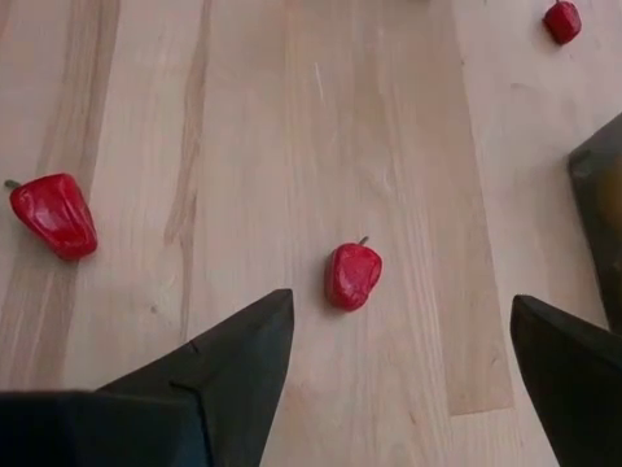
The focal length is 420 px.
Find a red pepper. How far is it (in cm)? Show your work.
Position in the image: (49, 206)
Endpoints: (38, 179), (73, 260)
Apparent size = sqrt((73 - 38)^2 + (260 - 179)^2) = 88 px
Real size ≈ 3.6 cm
Depth = focal length * real size / apparent size = 420 * 3.6 / 88 = 17.2 cm
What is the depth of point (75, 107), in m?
0.21
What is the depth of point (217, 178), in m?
0.23
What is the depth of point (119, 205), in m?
0.20
